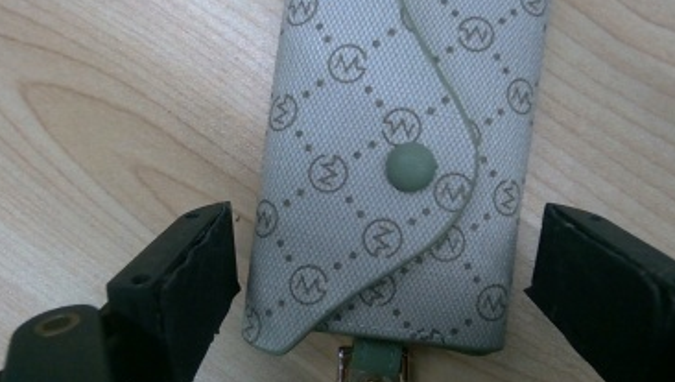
the grey patterned key pouch at [402, 154] camera depth: 0.083 m
the metal clasp at [371, 370] observed depth: 0.100 m
viewer distance to pixel [366, 314]: 0.090 m
range offset pixel [205, 100] behind pixel [406, 165]: 0.030 m
